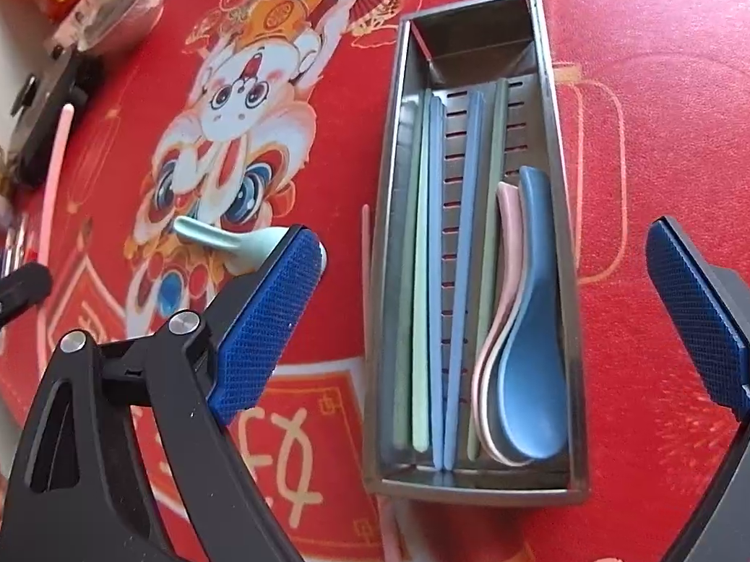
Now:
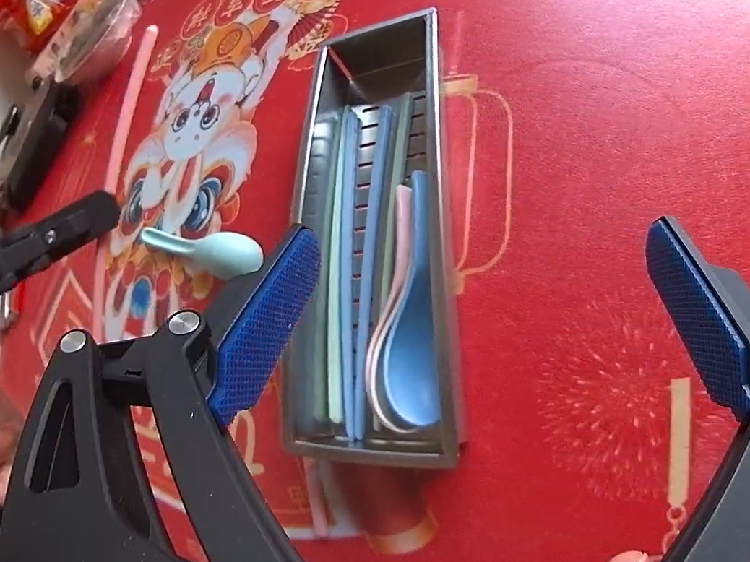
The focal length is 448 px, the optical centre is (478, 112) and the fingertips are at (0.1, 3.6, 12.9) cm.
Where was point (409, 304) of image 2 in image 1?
[527, 318]
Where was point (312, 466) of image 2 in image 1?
[386, 500]
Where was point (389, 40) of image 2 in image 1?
[480, 19]
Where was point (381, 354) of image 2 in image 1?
[493, 375]
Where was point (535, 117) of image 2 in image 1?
[647, 113]
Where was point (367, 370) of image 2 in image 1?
[474, 395]
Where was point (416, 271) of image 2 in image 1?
[535, 280]
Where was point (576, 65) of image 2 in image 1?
[684, 60]
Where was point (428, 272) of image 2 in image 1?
[555, 282]
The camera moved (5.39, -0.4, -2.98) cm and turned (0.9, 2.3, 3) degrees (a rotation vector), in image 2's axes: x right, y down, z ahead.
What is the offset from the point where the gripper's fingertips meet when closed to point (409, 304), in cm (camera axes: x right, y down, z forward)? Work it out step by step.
Same point in image 1: (527, 318)
Lens distortion: too large to triangulate
Estimated depth: about 21.1 cm
Right of the camera: about -3.5 cm
Down from the camera: about 9.8 cm
Offset = (right, down, depth) - fingertips = (-3.5, 9.8, 21.1) - (0.1, 3.6, 12.9) = (-3.6, 6.2, 8.2) cm
Is that point where the fingertips would close? no
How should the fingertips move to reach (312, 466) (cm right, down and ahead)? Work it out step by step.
Same point in image 1: (386, 500)
Lens distortion: too large to triangulate
Estimated depth: about 18.8 cm
Right of the camera: about -9.8 cm
Down from the camera: about 20.9 cm
Offset = (right, down, depth) - fingertips = (-9.8, 20.9, 18.8) - (0.1, 3.6, 12.9) = (-9.9, 17.3, 5.9) cm
Is that point where the fingertips would close? no
